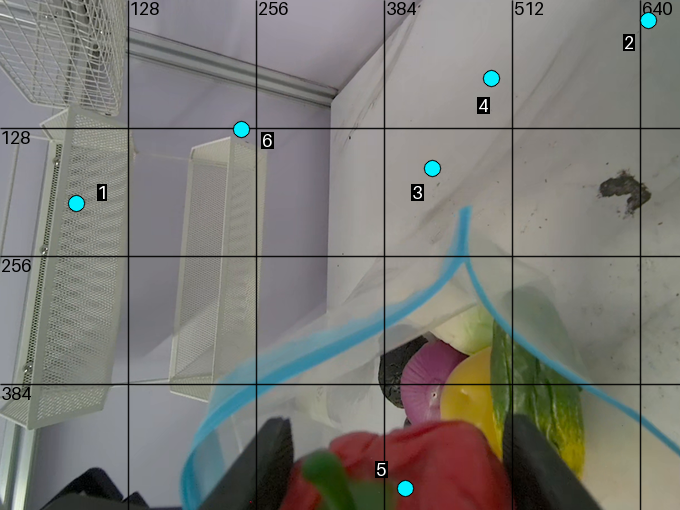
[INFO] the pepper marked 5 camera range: 8.3 cm
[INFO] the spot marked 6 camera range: 69.5 cm
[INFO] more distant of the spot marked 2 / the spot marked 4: the spot marked 4
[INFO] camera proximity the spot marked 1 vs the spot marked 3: the spot marked 3
